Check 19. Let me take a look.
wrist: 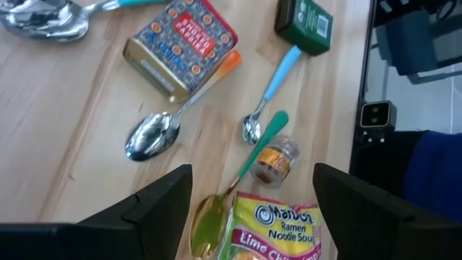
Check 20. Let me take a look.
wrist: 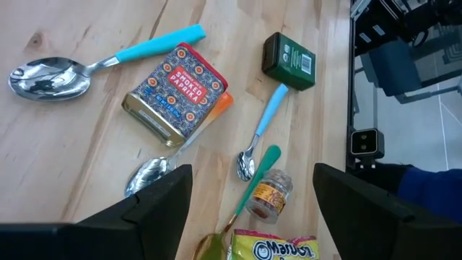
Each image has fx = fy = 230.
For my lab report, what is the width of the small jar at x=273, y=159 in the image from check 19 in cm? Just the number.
3.7
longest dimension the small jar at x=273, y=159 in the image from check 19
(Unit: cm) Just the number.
5.9
